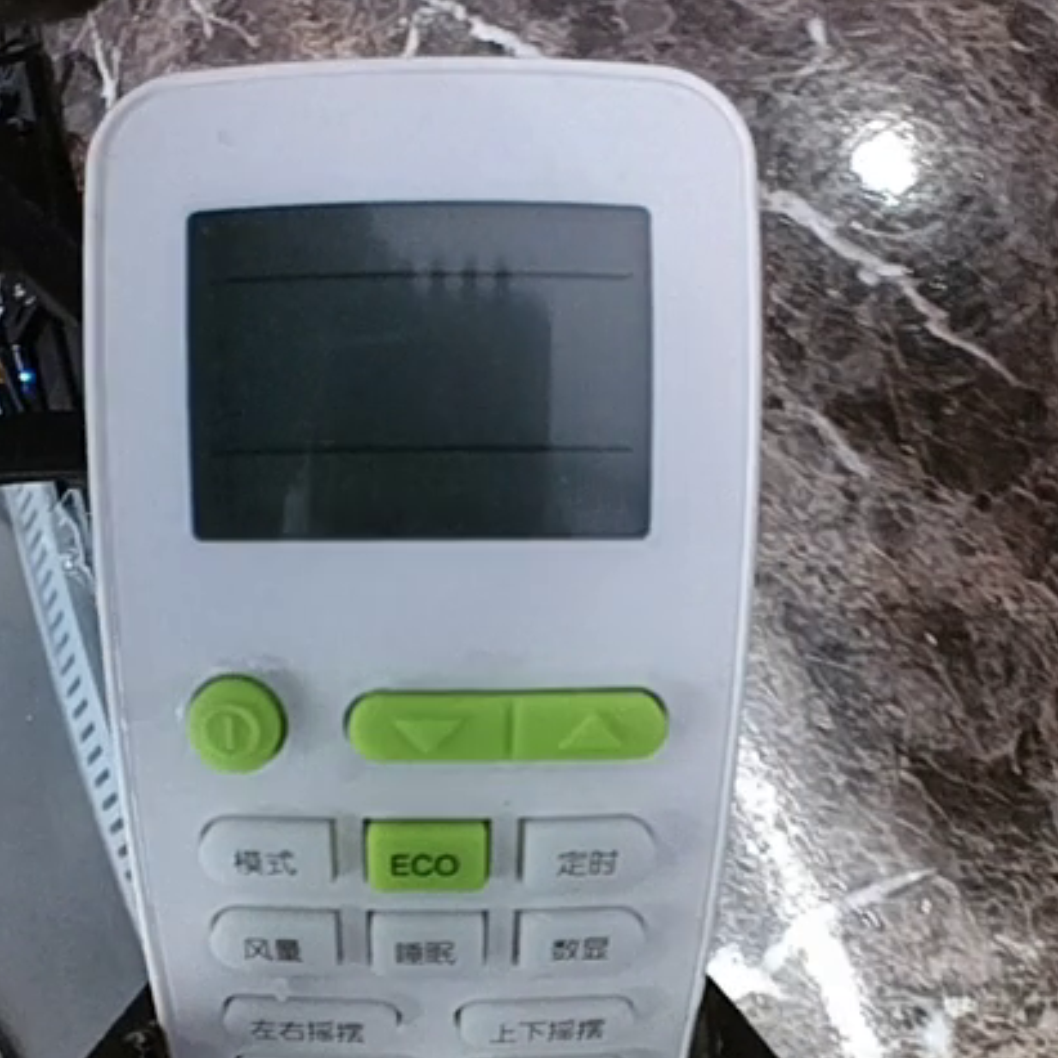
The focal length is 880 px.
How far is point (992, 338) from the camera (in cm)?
14.0
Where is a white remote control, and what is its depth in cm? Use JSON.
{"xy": [428, 323], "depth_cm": 6.5}
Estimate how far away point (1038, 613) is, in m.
0.136
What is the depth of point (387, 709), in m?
0.071
